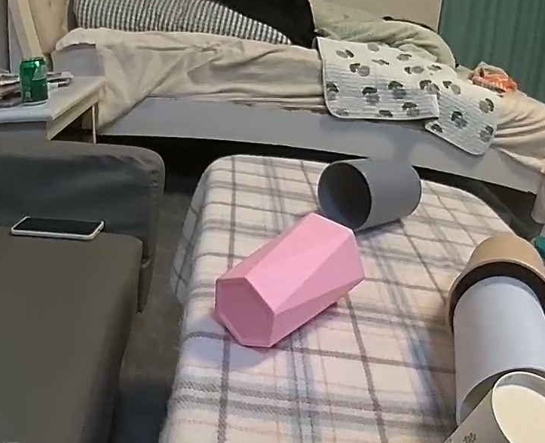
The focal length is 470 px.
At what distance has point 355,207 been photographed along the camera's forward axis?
47.9 cm

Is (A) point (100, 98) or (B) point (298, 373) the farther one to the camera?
(A) point (100, 98)

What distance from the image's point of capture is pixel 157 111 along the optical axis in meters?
1.467

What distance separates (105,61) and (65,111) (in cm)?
43.8

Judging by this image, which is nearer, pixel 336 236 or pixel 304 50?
pixel 336 236

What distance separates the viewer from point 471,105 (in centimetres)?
152.3

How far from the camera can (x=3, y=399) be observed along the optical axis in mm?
434

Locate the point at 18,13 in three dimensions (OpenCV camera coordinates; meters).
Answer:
(-0.770, -0.726, 1.247)

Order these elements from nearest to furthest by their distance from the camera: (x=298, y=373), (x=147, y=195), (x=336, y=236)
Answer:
(x=298, y=373) < (x=336, y=236) < (x=147, y=195)

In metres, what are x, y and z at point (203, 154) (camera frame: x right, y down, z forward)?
(-0.244, -0.245, 1.667)

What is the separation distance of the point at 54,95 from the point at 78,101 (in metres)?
0.064

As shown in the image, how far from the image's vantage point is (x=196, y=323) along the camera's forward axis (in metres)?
0.304

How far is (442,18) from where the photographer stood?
2.830 m

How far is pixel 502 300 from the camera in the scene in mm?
269

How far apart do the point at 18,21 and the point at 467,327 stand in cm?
154.6

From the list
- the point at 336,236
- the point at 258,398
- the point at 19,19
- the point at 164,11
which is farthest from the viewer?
the point at 164,11

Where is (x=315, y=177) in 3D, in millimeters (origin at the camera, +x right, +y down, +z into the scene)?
(56, -58, 598)

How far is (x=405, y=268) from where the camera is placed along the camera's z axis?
421 millimetres

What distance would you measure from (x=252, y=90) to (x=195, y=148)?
323 millimetres

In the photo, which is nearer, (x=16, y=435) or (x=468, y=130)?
(x=16, y=435)

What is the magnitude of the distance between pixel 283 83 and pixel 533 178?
102.6 cm

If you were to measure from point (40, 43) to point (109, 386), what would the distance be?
1316 mm

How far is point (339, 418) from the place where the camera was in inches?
9.75
